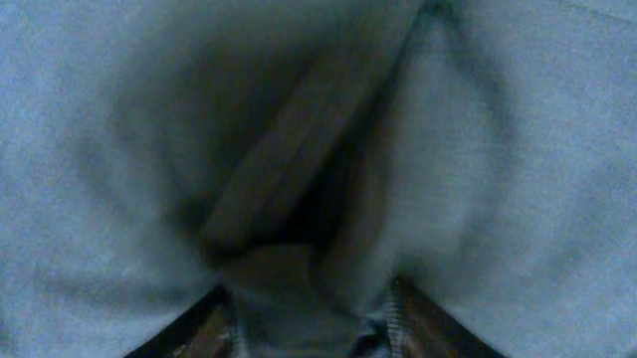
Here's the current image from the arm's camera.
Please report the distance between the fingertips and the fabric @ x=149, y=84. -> It measures 7.2 centimetres.
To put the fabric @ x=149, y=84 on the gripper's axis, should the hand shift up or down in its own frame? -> It's up.
